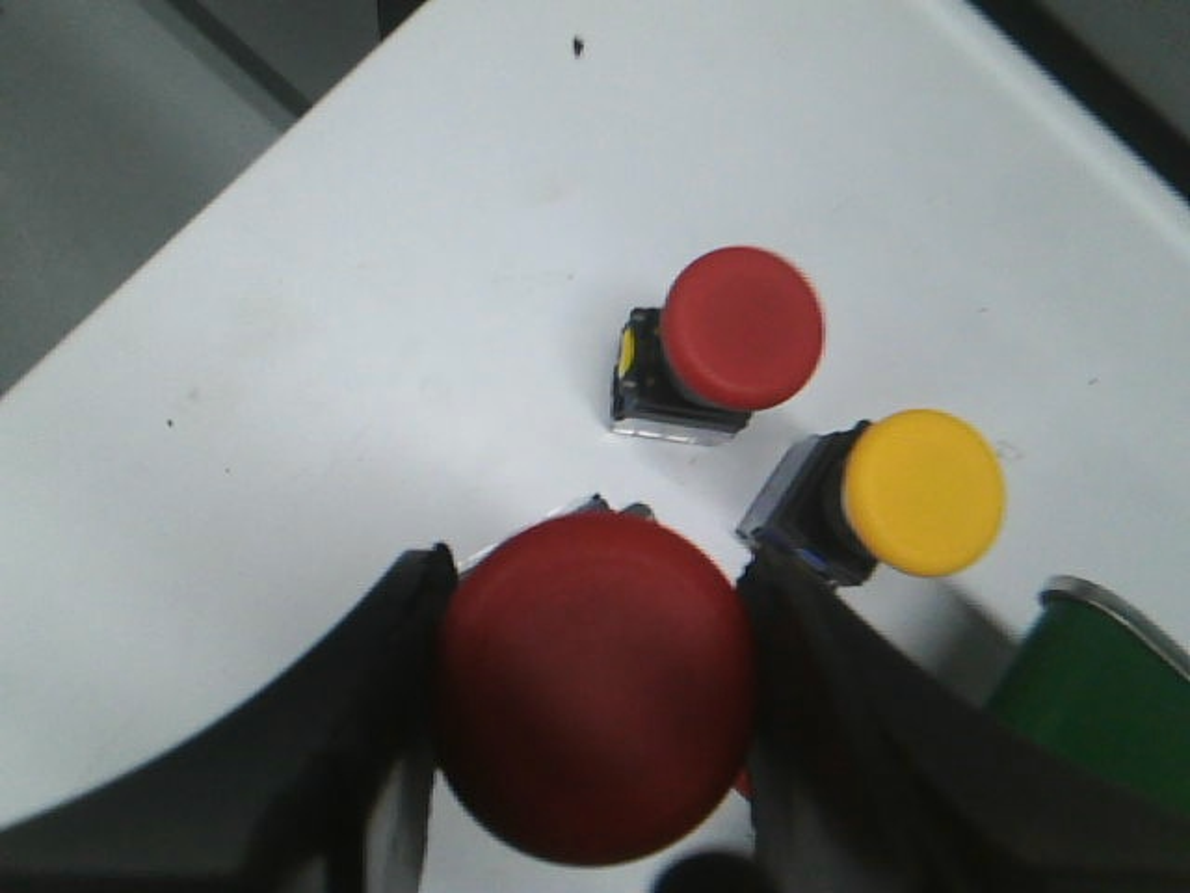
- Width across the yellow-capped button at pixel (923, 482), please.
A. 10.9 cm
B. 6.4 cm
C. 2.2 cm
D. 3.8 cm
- D. 3.8 cm
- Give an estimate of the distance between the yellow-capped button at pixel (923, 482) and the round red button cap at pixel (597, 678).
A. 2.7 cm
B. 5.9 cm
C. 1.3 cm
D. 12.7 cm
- D. 12.7 cm
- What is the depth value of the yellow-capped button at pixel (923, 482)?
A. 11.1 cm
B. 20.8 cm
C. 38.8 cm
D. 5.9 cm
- B. 20.8 cm
